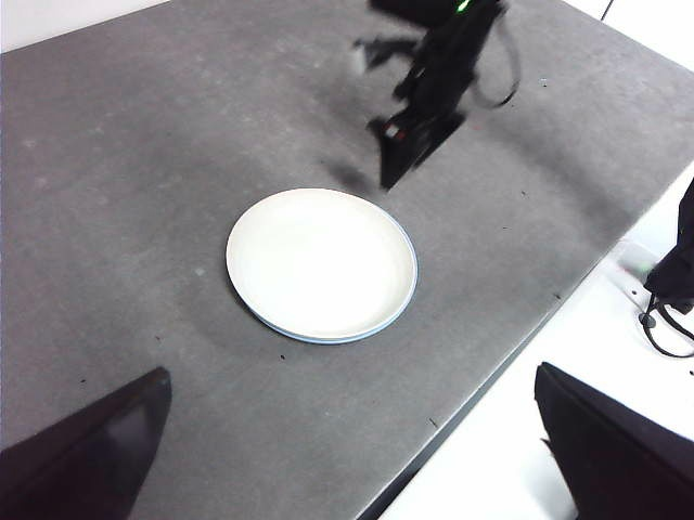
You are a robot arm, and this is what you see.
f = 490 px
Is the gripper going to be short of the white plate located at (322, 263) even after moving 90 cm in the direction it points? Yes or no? No
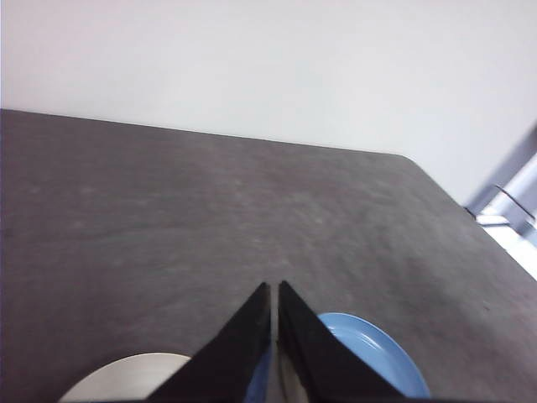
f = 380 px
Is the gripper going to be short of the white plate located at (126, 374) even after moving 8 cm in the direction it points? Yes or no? Yes
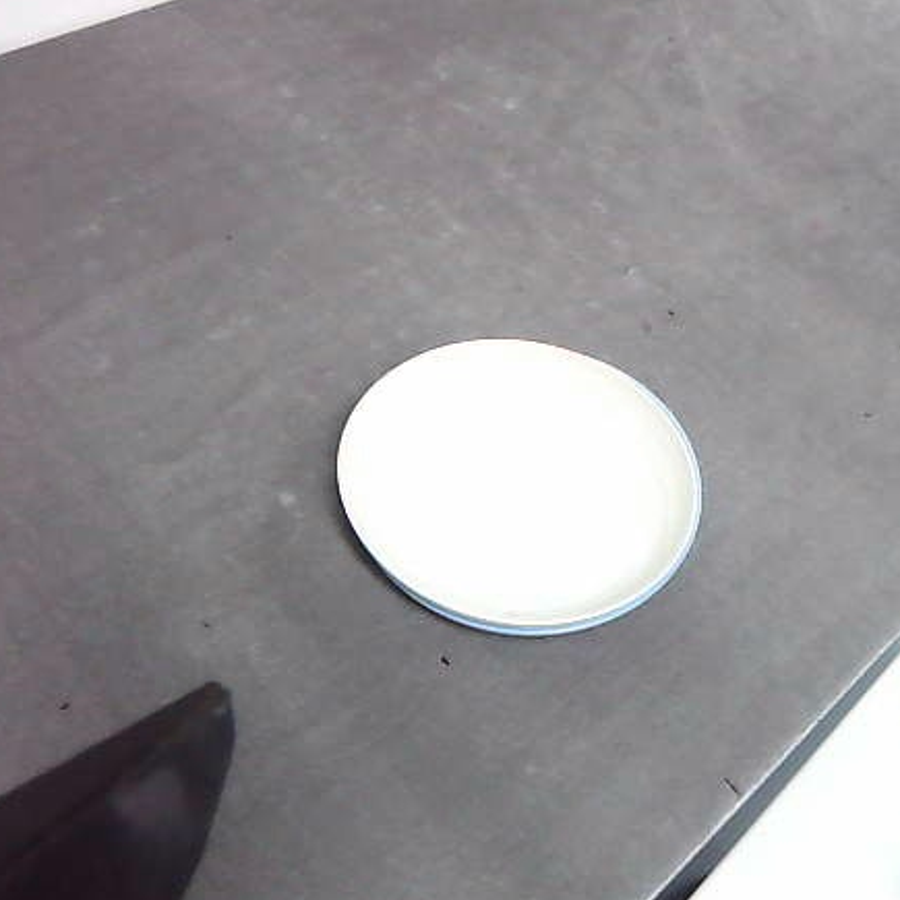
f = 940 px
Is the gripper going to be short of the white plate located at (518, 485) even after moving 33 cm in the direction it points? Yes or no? Yes
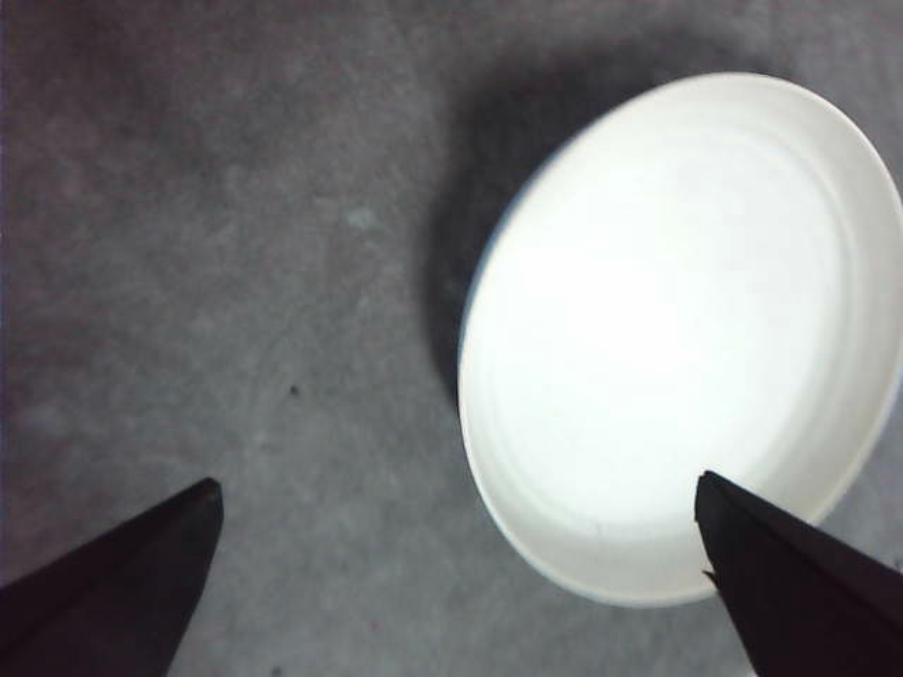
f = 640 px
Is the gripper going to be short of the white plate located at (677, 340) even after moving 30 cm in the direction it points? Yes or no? No
